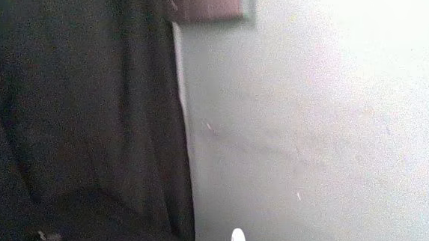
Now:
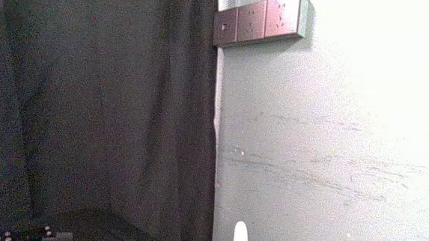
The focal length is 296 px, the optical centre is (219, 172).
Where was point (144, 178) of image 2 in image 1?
[123, 157]
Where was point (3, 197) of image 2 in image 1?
[3, 192]
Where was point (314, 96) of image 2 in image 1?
[261, 73]
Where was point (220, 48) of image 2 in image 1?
[175, 24]
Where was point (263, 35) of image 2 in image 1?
[210, 16]
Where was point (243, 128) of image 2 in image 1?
[206, 103]
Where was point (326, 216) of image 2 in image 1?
[280, 180]
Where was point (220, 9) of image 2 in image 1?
out of view
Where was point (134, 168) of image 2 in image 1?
[113, 149]
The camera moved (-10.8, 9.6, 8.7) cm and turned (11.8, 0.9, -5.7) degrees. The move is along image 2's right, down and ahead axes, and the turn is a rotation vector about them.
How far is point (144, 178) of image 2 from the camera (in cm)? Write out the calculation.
Same point in image 1: (123, 157)
Lens distortion: small
Without the rotation = (123, 157) rotated by (-11.8, -0.9, 5.7) degrees = (116, 208)
Parallax in y = 208 − 178 = 30 px
Pixels from centre = 208 − 172 = 36 px
Depth = (focal length × move down − pixels from centre × move ahead) / parallax = (296 × 9.6 − 36 × 8.7) / 30 = (2841.6 − 313.2) / 30 = 2528.4 / 30 = 84.3 cm
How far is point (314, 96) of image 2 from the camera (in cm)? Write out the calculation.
Same point in image 1: (261, 73)
Lens distortion: small
Without the rotation = (261, 73) rotated by (-11.8, -0.9, 5.7) degrees = (261, 141)
Parallax in x = 261 − 314 = -53 px
Pixels from centre = 261 − 219 = 42 px
Depth = (focal length × move right − pixels from centre × move ahead) / parallax = (296 × (-10.8) − 42 × 8.7) / (-53) = (-3196.8 − 365.4) / (-53) = -3562.2 / (-53) = 67.2 cm
